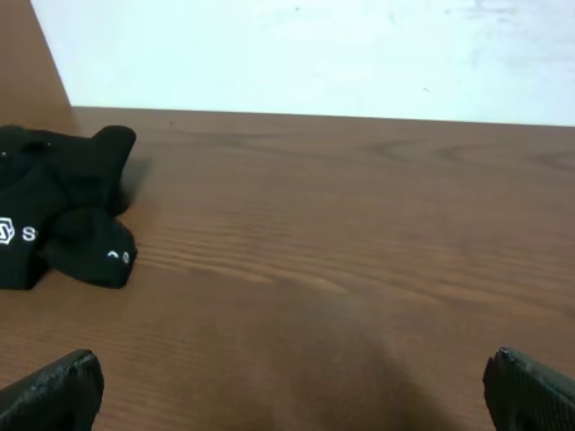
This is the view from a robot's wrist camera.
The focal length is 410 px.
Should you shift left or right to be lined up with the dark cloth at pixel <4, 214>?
left
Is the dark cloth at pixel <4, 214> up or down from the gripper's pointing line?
down
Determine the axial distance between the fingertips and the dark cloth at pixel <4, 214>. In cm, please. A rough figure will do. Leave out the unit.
24
